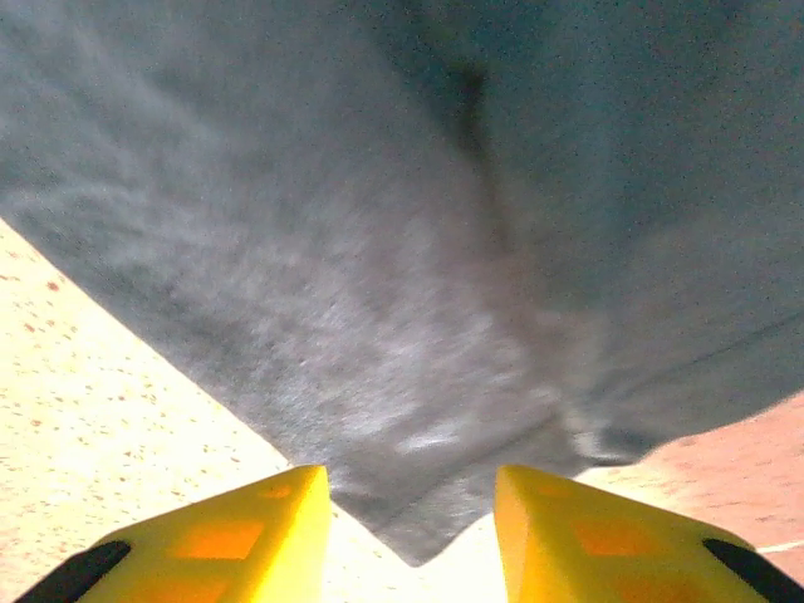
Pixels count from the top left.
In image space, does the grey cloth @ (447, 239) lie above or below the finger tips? above
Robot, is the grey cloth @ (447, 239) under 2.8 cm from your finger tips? no
